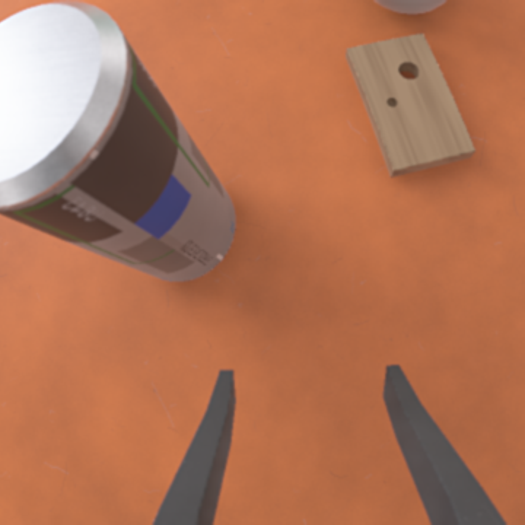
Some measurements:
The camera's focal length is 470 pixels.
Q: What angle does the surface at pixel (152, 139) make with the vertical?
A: Approximately 0°
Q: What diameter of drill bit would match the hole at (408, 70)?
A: Approximately 1 cm
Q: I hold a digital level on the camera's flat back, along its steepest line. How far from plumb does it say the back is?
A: Approximately 78°
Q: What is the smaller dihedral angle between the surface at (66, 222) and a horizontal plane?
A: Approximately 90°
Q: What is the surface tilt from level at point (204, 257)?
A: Approximately 90°
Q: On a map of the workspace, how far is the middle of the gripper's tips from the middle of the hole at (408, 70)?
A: Approximately 15 cm
